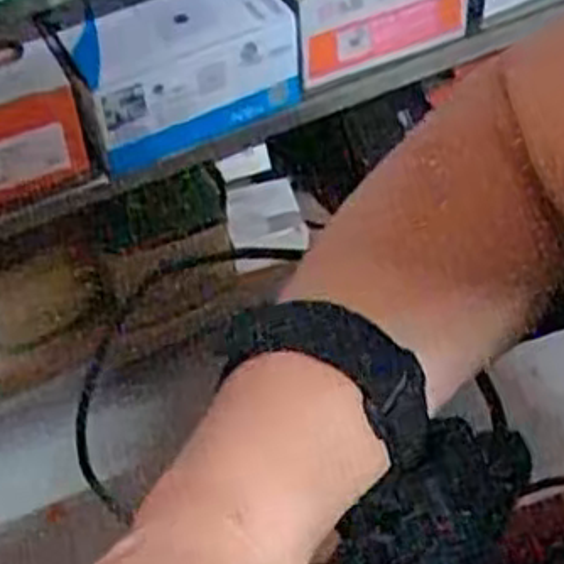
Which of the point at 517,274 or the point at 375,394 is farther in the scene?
the point at 517,274

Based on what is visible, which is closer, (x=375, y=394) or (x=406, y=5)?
(x=375, y=394)

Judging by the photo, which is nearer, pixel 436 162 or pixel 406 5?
pixel 436 162

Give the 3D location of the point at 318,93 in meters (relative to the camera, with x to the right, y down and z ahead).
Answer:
(0.034, -0.176, 0.967)

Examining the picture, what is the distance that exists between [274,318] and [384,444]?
47 mm

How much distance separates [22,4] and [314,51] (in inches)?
10.54

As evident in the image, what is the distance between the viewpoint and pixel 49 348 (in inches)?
42.24

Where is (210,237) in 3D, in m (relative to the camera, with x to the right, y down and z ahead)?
(-0.073, -0.045, 1.048)

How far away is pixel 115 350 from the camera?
1.067 meters

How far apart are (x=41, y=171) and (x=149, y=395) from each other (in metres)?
0.303

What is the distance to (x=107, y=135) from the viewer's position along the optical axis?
86.6cm

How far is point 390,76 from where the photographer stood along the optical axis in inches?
39.51

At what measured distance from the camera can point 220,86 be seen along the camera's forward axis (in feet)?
2.921

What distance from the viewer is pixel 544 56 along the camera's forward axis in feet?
1.199

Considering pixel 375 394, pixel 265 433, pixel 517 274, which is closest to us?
pixel 265 433

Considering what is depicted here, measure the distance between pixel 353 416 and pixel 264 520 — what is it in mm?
46

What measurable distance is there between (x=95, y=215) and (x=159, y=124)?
4.85 inches

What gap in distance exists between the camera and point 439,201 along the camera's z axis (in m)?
0.347

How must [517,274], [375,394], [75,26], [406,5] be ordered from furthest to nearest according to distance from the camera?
1. [406,5]
2. [75,26]
3. [517,274]
4. [375,394]

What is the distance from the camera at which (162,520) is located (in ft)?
0.824

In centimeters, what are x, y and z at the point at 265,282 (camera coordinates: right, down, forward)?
(-1.8, 0.0, 111.1)

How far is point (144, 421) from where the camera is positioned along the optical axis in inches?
42.78

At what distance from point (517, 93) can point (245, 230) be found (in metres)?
0.769
